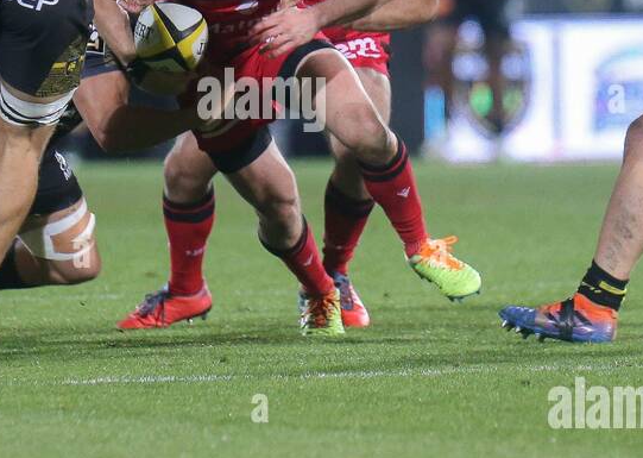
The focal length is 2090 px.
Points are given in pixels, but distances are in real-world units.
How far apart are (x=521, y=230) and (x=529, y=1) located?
6.63m

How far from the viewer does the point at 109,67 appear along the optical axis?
24.4ft

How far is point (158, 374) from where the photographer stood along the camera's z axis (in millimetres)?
6042

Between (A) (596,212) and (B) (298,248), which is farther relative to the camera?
(A) (596,212)

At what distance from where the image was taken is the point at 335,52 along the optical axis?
23.3 feet

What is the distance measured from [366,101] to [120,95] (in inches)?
34.2

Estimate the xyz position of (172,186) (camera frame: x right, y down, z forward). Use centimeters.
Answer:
(-53, -15, 749)

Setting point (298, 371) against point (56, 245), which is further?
point (56, 245)

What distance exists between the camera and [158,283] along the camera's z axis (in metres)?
8.80

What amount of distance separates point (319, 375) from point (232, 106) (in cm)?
126

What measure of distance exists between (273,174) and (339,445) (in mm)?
2336

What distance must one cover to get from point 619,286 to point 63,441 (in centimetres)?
240

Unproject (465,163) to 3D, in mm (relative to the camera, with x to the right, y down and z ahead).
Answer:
(1194, -544, 17377)

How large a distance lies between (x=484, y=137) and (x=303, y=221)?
10661 millimetres

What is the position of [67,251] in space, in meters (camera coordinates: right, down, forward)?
(-0.89, 0.08, 7.30)

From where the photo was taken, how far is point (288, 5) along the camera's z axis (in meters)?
7.33

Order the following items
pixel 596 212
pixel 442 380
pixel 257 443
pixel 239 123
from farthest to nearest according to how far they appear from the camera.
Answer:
1. pixel 596 212
2. pixel 239 123
3. pixel 442 380
4. pixel 257 443

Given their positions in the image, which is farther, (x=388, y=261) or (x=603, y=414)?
(x=388, y=261)

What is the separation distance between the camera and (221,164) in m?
7.05

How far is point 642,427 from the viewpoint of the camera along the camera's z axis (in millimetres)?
5095

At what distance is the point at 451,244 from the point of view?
755cm

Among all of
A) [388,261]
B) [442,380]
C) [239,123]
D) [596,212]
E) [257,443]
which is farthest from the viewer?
[596,212]

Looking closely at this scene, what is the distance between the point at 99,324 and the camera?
7.48m
